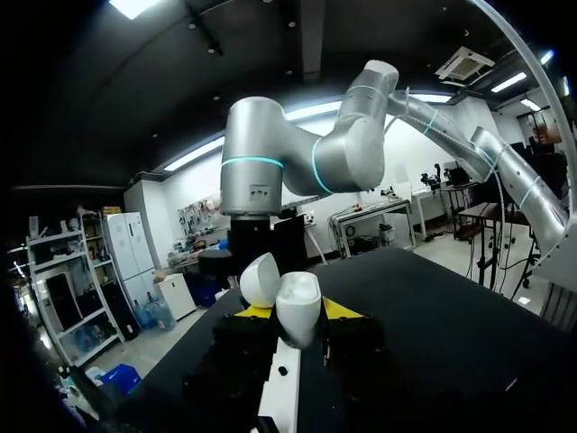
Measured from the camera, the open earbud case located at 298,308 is 9.3 centimetres away.
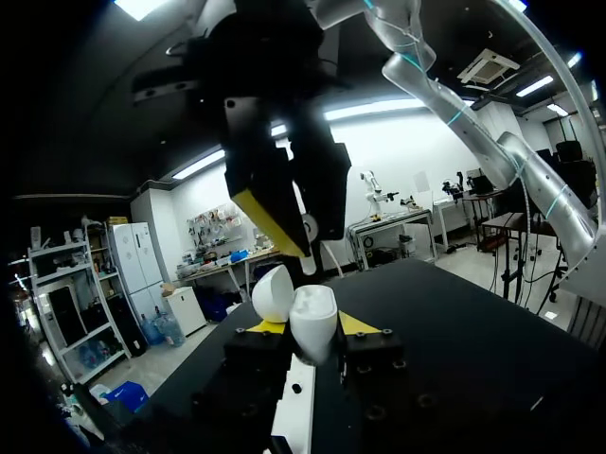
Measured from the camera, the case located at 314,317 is 9.1 centimetres away.
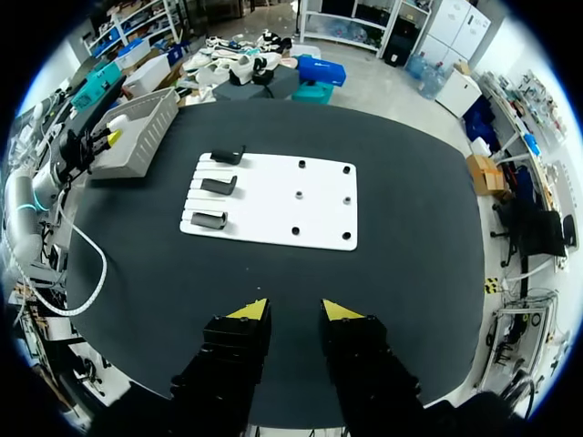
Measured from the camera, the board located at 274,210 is 30.5 centimetres away.
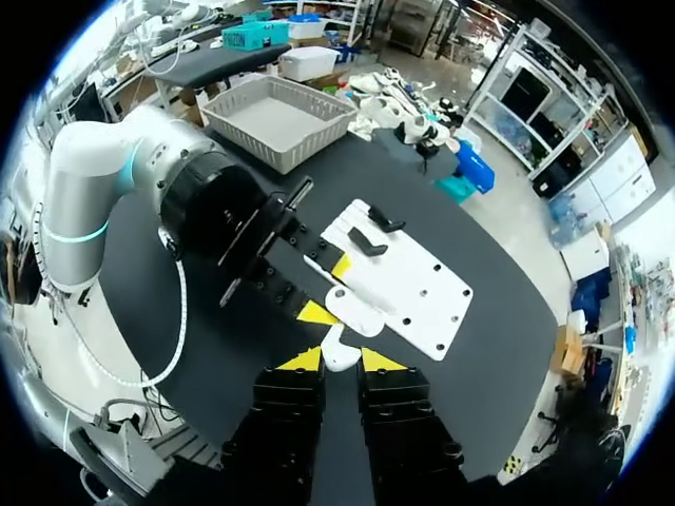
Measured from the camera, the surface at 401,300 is 36.0 centimetres away.
